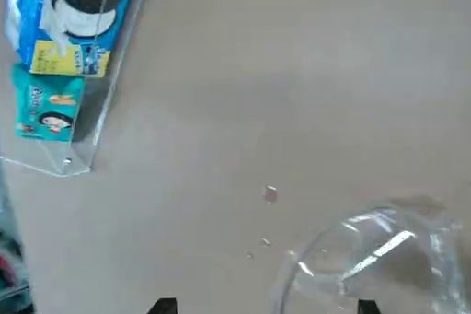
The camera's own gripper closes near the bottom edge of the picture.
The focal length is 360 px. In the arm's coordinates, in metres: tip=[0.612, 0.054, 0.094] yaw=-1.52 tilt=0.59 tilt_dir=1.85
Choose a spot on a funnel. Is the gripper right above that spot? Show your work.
Funnel: at (373, 275)
Going straight down, the gripper lands at: (359, 238)
Gap right in the image ≈ 0.011 m
Gap up in the image ≈ -0.024 m
Image right, in the arm's axes = (cos(yaw), sin(yaw)) = (cos(-1.52), sin(-1.52)) = (0.051, -0.999)
Image up, in the arm's axes = (-sin(yaw), cos(yaw)) = (0.999, 0.051)
Move = gap right · image right + gap up · image up = 0.011 · (0.051, -0.999) + (-0.024) · (0.999, 0.051) = (-0.023, -0.012) m
New position = tip + move = (0.612, 0.054) + (-0.023, -0.012) = (0.589, 0.042) m
Length of the move = √((-0.023)² + (-0.012)²) = 0.026 m
Lined up (within 0.02 m)? 0.026 ≥ 0.02, so no
